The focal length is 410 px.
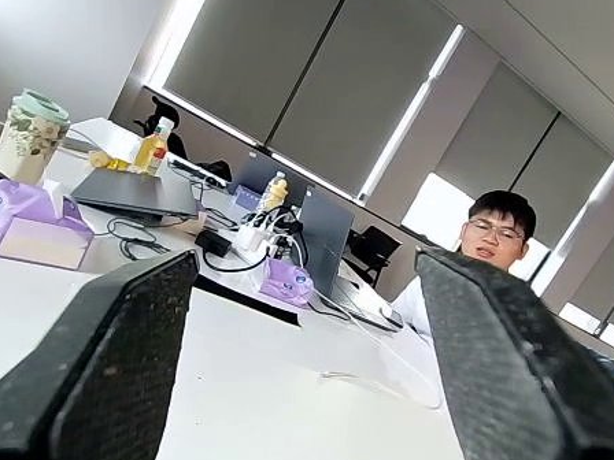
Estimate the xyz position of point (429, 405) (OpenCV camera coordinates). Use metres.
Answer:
(0.220, 0.316, 0.751)

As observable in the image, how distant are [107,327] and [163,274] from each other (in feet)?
0.061

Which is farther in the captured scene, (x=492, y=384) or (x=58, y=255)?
(x=58, y=255)

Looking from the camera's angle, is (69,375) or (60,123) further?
(60,123)

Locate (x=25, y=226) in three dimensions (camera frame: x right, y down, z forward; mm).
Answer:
(-332, -4, 484)

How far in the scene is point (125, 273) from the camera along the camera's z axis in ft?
0.253

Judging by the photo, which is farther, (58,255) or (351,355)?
(351,355)

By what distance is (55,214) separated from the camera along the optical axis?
0.511 meters

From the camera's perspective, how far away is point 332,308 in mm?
1011

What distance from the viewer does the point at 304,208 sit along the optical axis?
1.191 m

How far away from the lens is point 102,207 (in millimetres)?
818

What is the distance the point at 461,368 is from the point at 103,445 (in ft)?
0.198

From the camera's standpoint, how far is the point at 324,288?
101.3 cm

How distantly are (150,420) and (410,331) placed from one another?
119.7cm

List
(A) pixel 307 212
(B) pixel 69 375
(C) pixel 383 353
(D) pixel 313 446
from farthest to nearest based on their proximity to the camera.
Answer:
(A) pixel 307 212
(C) pixel 383 353
(D) pixel 313 446
(B) pixel 69 375

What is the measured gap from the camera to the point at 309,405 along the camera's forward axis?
0.538 m

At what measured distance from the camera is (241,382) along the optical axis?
0.504 m

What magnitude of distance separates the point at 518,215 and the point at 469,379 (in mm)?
1279

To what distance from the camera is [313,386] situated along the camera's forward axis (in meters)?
0.590

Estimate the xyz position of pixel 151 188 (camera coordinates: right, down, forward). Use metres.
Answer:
(-0.365, -0.098, 0.966)

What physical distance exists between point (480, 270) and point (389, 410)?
0.646 meters

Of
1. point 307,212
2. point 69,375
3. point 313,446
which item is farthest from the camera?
point 307,212

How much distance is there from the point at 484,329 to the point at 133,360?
58mm
